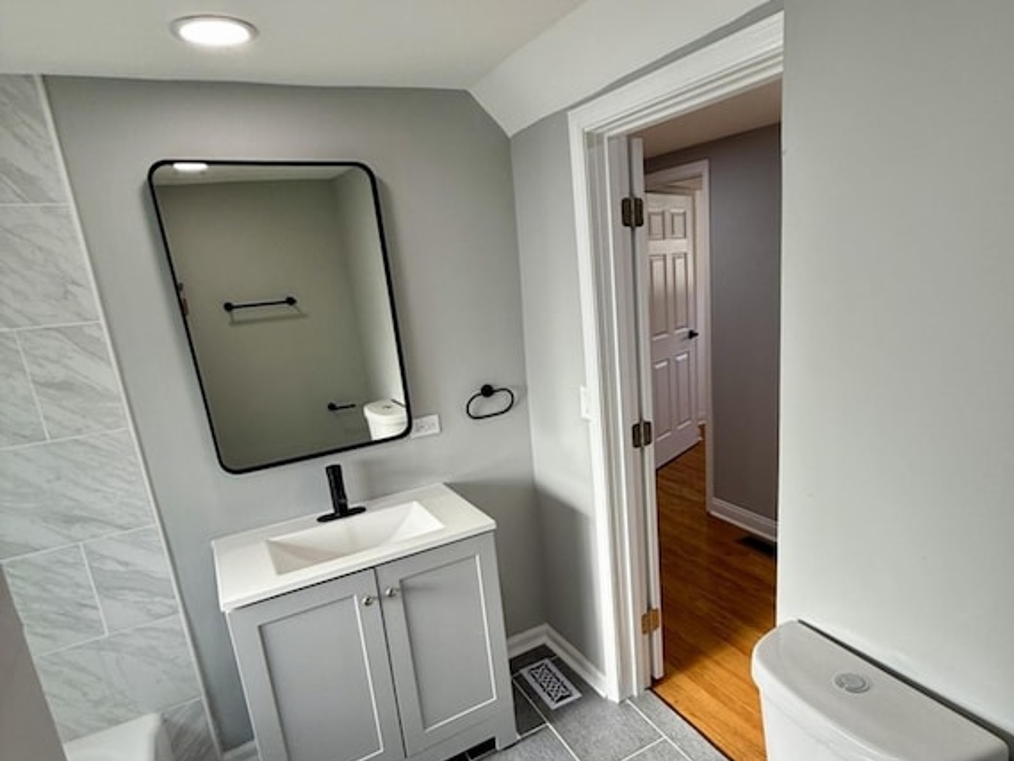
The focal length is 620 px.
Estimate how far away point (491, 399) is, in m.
2.295
